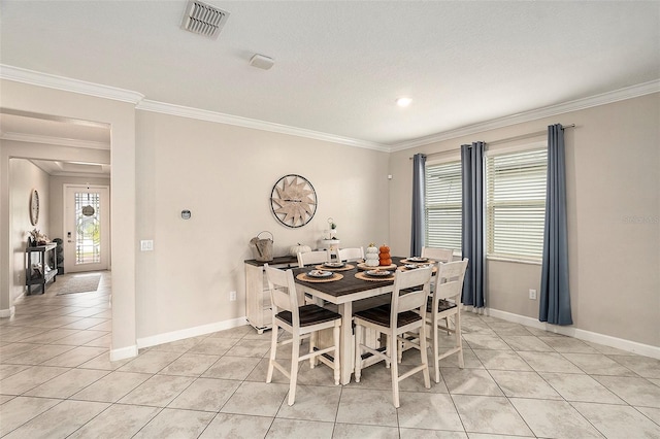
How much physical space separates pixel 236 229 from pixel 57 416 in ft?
7.69

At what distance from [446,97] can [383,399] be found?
294cm

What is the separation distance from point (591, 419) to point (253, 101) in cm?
392

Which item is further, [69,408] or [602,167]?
[602,167]

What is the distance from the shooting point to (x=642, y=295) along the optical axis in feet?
10.4

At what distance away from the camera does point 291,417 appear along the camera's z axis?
2.22 m

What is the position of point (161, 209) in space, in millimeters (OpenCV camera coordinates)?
(-1868, -109, 3568)

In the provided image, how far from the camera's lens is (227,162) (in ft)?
13.1

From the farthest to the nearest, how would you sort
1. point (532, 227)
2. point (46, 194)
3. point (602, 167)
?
point (46, 194) > point (532, 227) > point (602, 167)

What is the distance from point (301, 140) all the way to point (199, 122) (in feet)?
4.65

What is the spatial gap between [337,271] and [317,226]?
5.88 feet

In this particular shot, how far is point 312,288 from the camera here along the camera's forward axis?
255cm

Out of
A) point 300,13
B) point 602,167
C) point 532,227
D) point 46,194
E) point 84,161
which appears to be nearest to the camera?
point 300,13

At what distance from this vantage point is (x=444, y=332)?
12.7ft

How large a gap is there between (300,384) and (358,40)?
270 centimetres

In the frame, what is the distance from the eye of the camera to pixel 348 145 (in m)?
5.20

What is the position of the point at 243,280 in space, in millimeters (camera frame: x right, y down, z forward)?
(-1106, 788, 4137)

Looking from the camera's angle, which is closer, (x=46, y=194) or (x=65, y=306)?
(x=65, y=306)

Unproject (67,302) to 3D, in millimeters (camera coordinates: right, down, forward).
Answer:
(-4313, 1364, 5293)

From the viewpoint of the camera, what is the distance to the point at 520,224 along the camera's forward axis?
4117 millimetres

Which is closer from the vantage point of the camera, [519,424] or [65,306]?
[519,424]

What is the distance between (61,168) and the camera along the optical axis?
296 inches

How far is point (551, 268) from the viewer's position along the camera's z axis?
3658 millimetres
